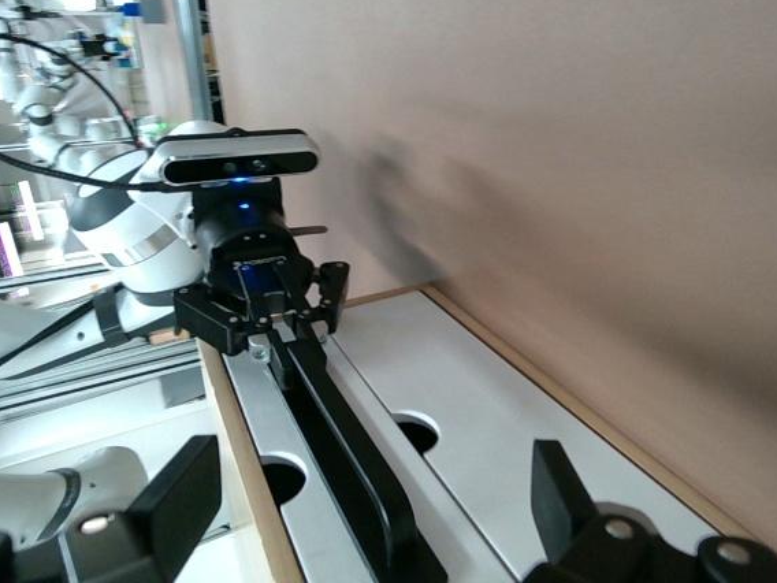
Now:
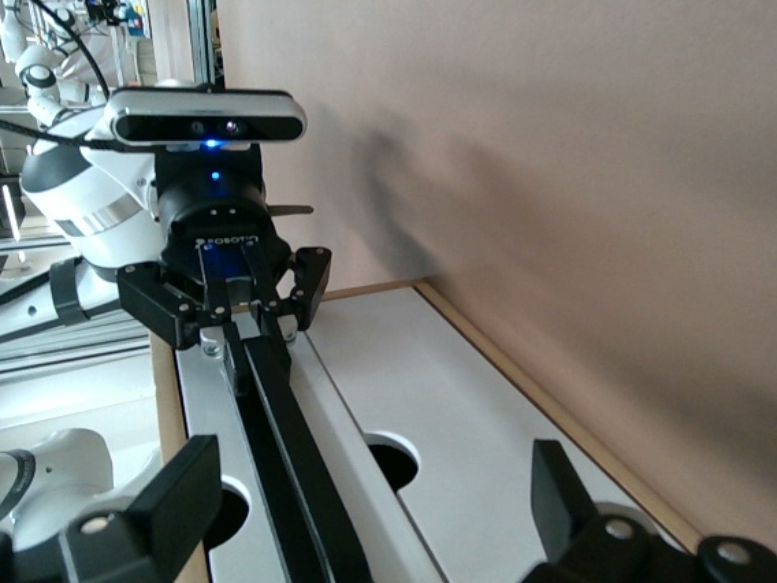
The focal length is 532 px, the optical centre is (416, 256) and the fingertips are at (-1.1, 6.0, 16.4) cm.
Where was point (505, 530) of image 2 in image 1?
[514, 477]
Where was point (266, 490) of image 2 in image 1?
[318, 460]
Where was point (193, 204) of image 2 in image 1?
[229, 232]
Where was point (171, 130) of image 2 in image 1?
[208, 171]
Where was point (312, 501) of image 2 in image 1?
[361, 459]
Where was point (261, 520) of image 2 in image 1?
[318, 482]
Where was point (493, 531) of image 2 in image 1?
[503, 479]
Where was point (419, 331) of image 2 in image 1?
[429, 328]
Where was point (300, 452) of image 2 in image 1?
[348, 427]
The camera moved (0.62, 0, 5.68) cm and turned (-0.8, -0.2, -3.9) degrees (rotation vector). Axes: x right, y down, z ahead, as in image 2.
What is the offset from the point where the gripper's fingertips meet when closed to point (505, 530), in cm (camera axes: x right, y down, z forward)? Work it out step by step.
In image 1: (514, 477)
Lens distortion: small
Without the rotation = (514, 477) rotated by (0.8, 0.2, 3.9) degrees = (500, 475)
Parallax in y = 475 − 530 = -55 px
Pixels from centre = 475 − 256 = 219 px
Depth = (focal length × move down − pixels from centre × move ahead) ÷ parallax = (532 × 0 − 219 × 5.68) ÷ (-55) = (0 − 1243.92) ÷ (-55) = -1243.92 ÷ (-55) = 22.6 cm
Right of the camera = (x − centre x) × depth ÷ focal length = (505 − 416) × 22.6 ÷ 532 = 3.8 cm
Down from the camera = (y − centre y) × depth ÷ focal length = (530 − 256) × 22.6 ÷ 532 = 11.6 cm
From the fingertips = (right, down, depth) − fingertips = (3.8, 11.6, 22.6) − (-1.1, 6.0, 16.4) = (4.9, 5.6, 6.2) cm
Is that point where the fingertips would close? no
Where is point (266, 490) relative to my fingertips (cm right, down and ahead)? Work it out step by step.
In image 1: (318, 460)
Lens distortion: small
Without the rotation = (318, 460) rotated by (0.8, 0.2, 3.9) degrees = (307, 444)
Parallax in y = 444 − 490 = -46 px
Pixels from centre = 444 − 256 = 188 px
Depth = (focal length × move down − pixels from centre × move ahead) ÷ parallax = (532 × 0 − 188 × 5.68) ÷ (-46) = (0 − 1067.84) ÷ (-46) = -1067.84 ÷ (-46) = 23.2 cm
Right of the camera = (x − centre x) × depth ÷ focal length = (266 − 416) × 23.2 ÷ 532 = -6.5 cm
Down from the camera = (y − centre y) × depth ÷ focal length = (490 − 256) × 23.2 ÷ 532 = 10.2 cm
From the fingertips = (right, down, depth) − fingertips = (-6.5, 10.2, 23.2) − (-1.1, 6.0, 16.4) = (-5.4, 4.2, 6.8) cm
Is that point where the fingertips would close? no
